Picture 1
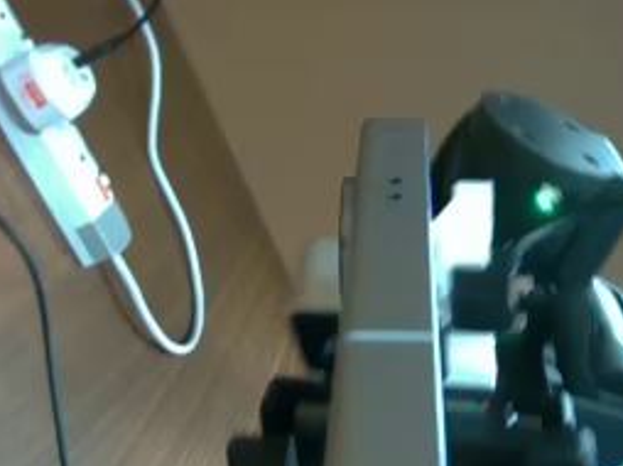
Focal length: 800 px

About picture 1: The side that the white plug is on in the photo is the left.
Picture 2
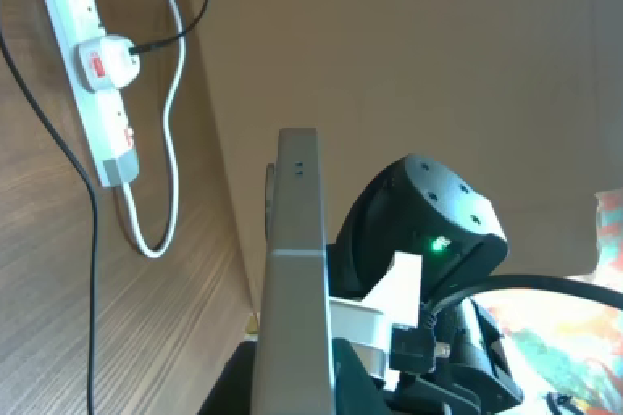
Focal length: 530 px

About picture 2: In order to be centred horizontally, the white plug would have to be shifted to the right.
